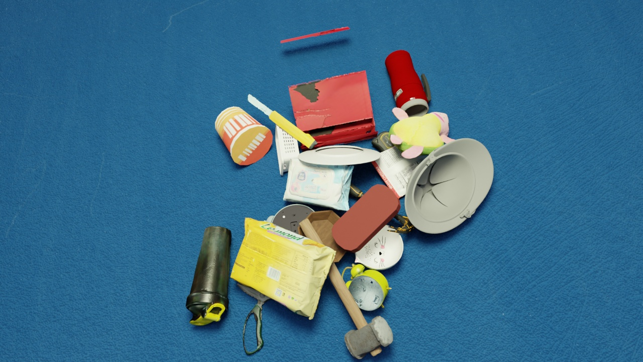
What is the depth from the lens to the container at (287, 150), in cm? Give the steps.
Edges: (276, 126), (282, 175)
Physical size across the line of sight ≈ 13.3 cm
Apparent size = √((282 − 276)² + (175 − 126)²) = 49 px
Focal length ≈ 460 px
Distance from the camera = focal length × physical size ÷ apparent size = 460 × 13.3 ÷ 49 = 124.9 cm
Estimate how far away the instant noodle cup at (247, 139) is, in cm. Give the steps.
Edges: (228, 107), (258, 160)
Physical size across the line of sight ≈ 16.4 cm
Apparent size = √((258 − 228)² + (160 − 107)²) = 61 px
Distance from the camera = focal length × physical size ÷ apparent size = 460 × 16.4 ÷ 61 = 123.7 cm
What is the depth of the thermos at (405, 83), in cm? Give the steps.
Edges: (400, 50), (417, 116)
Physical size across the line of sight ≈ 19.1 cm
Apparent size = √((417 − 400)² + (116 − 50)²) = 68 px
Distance from the camera = focal length × physical size ÷ apparent size = 460 × 19.1 ÷ 68 = 129.2 cm
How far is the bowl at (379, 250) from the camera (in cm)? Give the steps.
Edges: (366, 266), (400, 235)
Physical size across the line of sight ≈ 11.1 cm
Apparent size = √((400 − 366)² + (266 − 235)²) = 46 px
Distance from the camera = focal length × physical size ÷ apparent size = 460 × 11.1 ÷ 46 = 111.0 cm
